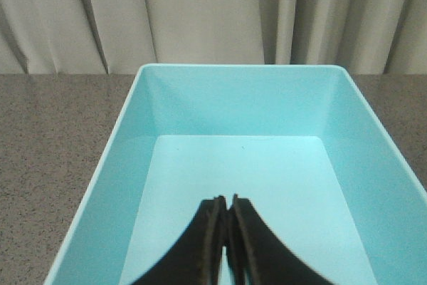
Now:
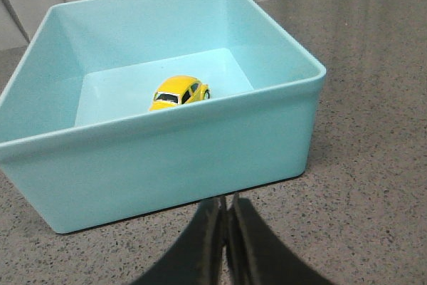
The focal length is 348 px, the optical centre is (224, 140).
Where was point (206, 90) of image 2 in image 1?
hidden
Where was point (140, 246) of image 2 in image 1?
out of view
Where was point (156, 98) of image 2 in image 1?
hidden
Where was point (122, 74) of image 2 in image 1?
[197, 145]
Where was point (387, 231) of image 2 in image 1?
out of view
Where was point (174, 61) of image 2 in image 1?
[256, 141]
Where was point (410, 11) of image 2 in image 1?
out of view
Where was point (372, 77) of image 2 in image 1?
out of view
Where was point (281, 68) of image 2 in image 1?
[411, 243]
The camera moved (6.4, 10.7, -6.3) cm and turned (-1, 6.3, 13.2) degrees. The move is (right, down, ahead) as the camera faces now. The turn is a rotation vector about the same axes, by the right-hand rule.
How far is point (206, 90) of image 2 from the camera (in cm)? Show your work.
Same point in image 1: hidden, so can't triangulate
Depth ≈ 41.3 cm
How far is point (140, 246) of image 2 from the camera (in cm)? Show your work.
Same point in image 1: out of view, so can't triangulate
Depth ≈ 27.1 cm
